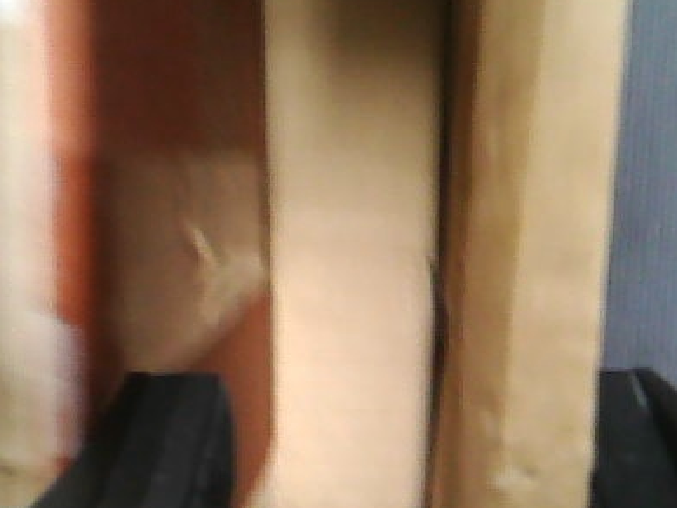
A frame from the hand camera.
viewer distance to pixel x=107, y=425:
0.100 m
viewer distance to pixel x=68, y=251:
0.109 m
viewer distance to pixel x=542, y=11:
0.081 m
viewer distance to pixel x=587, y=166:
0.080 m
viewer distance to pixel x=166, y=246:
0.142 m
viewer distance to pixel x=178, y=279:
0.146 m
